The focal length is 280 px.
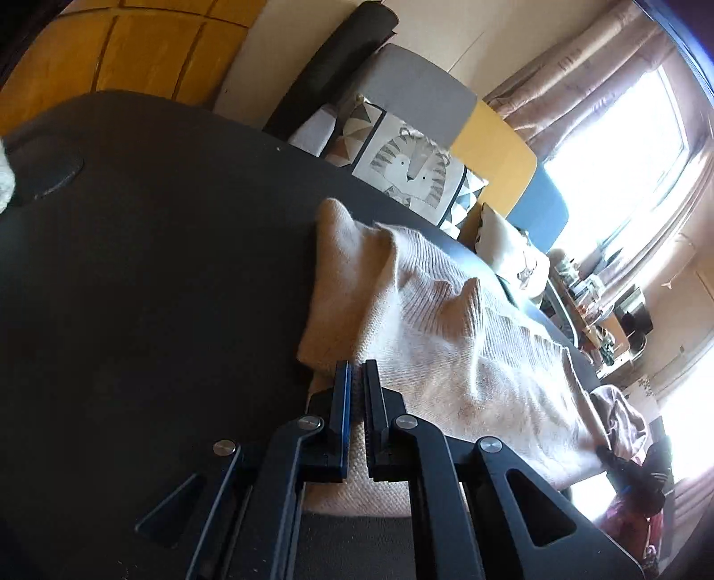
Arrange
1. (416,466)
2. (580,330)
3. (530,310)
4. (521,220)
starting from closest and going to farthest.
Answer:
(416,466), (530,310), (521,220), (580,330)

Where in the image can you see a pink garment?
(620,415)

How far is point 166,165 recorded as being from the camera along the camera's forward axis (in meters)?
0.20

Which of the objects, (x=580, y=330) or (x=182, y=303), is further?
(x=580, y=330)

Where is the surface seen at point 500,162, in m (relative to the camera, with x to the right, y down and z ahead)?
(0.554, -0.503, 0.827)

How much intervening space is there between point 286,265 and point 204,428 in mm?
135

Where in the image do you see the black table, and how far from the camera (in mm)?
(134, 268), 132 mm

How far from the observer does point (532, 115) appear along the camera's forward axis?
2.537ft

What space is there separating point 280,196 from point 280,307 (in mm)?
139

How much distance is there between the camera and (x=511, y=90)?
0.76 m

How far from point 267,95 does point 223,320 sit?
3.750 ft

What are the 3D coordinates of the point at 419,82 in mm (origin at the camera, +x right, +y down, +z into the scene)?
(221, -705, 675)

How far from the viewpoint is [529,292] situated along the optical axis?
95.5 cm

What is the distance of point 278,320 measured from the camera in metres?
0.17

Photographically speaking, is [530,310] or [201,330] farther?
[530,310]

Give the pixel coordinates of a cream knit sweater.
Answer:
[429,321]

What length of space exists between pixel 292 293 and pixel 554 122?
4.263ft

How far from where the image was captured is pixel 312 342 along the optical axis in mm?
157

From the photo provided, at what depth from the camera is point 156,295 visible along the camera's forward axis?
5.23 inches

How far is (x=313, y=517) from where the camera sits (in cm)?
10.4
